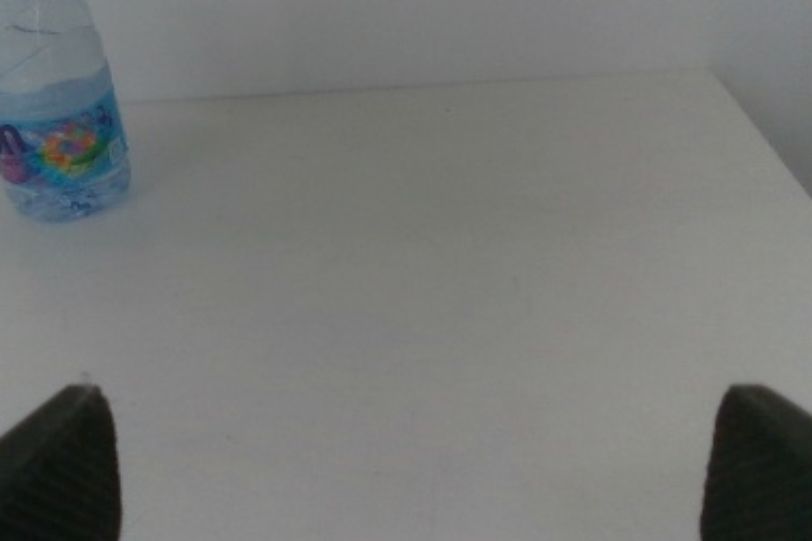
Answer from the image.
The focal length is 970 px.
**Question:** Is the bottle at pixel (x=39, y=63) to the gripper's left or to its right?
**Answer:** left

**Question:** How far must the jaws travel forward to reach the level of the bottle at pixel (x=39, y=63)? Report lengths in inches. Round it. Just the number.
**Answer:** 14

